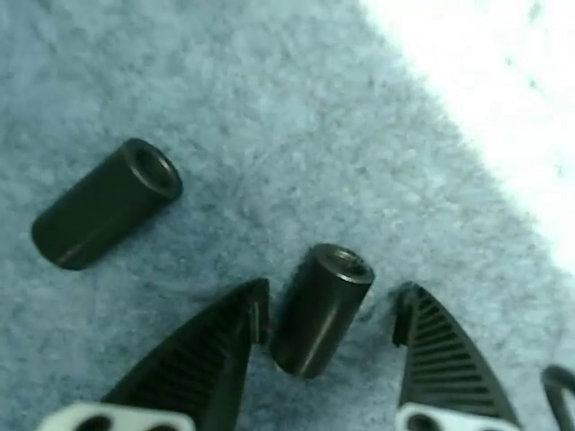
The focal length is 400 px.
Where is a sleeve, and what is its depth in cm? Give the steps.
Location: (322, 310)
Edge pixels: (285, 370), (349, 250)
Size in pixels = √((349 - 285)² + (370 - 250)²) = 136 px
Physical size ≈ 3.7 cm
Depth = focal length × physical size / size in pixels = 400 × 3.7 / 136 = 10.9 cm
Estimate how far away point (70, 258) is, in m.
0.100
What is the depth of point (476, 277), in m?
0.116
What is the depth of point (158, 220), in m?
0.111
